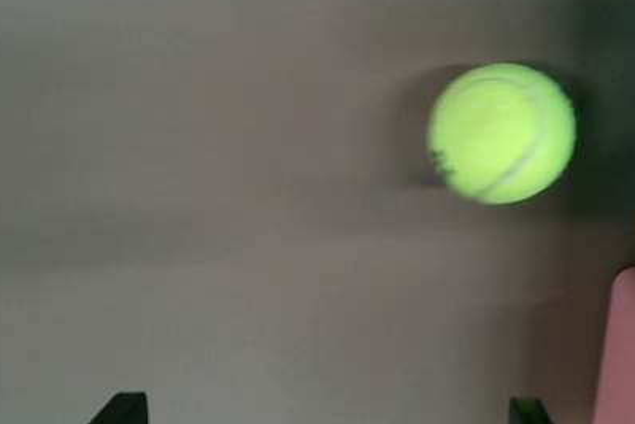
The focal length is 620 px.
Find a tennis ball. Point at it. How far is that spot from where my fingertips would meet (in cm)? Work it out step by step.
Where the fingertips would meet: at (333, 410), depth ≈ 16.4 cm
Tennis ball: at (502, 121), depth ≈ 27.8 cm
Ahead = object depth - fingertip depth = 27.8 - 16.4 = 11.4 cm
Right of the fingertips ≈ 6.9 cm
Down from the fingertips ≈ -8.9 cm
Total distance = √(ahead² + right² + down²) = √(11.4² + 6.9² + (-8.9)²) = 16.0 cm
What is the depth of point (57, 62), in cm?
29.6
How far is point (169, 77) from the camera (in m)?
0.30
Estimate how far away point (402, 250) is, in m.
0.35
